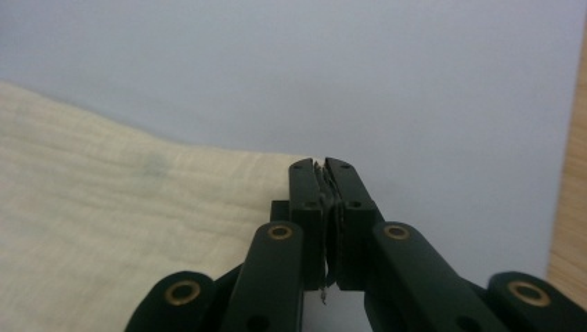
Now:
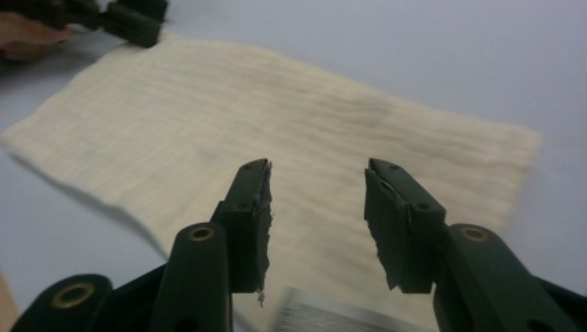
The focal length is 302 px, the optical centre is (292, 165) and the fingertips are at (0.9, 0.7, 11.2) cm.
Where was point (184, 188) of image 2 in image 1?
out of view
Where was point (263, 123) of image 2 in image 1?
[5, 197]
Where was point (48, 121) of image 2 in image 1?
out of view
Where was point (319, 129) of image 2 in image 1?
[78, 204]
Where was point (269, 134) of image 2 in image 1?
[10, 214]
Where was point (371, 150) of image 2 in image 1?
[146, 228]
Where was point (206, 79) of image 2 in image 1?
out of view
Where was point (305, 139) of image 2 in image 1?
[60, 219]
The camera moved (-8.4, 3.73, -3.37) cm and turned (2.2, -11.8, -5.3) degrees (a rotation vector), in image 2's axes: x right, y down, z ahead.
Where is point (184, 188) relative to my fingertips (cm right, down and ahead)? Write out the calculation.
In image 1: out of view, so can't triangulate
Estimated depth ≈ 17.7 cm
Right of the camera = (x - centre x) × depth / focal length = (184 - 292) × 17.7 / 302 = -6.3 cm
Down from the camera = (y - centre y) × depth / focal length = (188 - 165) × 17.7 / 302 = 1.3 cm
Offset = (right, down, depth) - fingertips = (-6.3, 1.3, 17.7) - (0.9, 0.7, 11.2) = (-7.2, 0.6, 6.5) cm
Would the fingertips close on that exact spot? no
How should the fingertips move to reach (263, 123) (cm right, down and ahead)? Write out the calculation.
In image 1: (5, 197)
Lens distortion: small
Corrected for the turn = (5, 197) rotated by (-2.2, 11.8, 5.3) degrees = (103, 183)
Disparity in x = 103 - 263 = -160 px
Pixels from centre = 103 - 292 = -189 px
Depth = (focal length × move right - pixels from centre × move ahead) / disparity = (302 × (-8.4) - (-189) × (-3.37)) / (-160) = (-2536.8 - 636.93) / (-160) = -3173.73 / (-160) = 19.8 cm
Right of the camera = (x - centre x) × depth / focal length = (263 - 292) × 19.8 / 302 = -1.9 cm
Down from the camera = (y - centre y) × depth / focal length = (123 - 165) × 19.8 / 302 = -2.8 cm
Offset = (right, down, depth) - fingertips = (-1.9, -2.8, 19.8) - (0.9, 0.7, 11.2) = (-2.8, -3.5, 8.6) cm
Would the fingertips close on that exact spot? no
